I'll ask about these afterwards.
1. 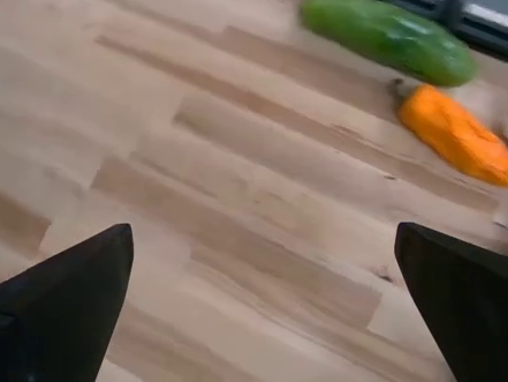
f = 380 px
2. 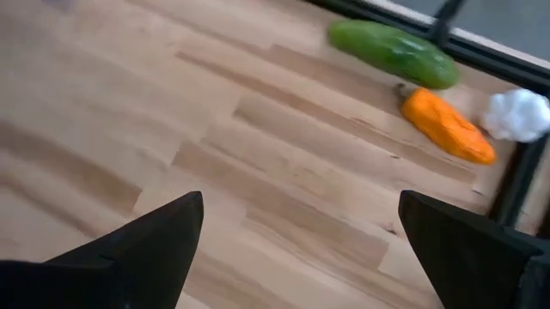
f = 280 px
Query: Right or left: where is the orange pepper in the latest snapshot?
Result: right
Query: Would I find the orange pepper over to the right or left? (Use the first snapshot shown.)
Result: right
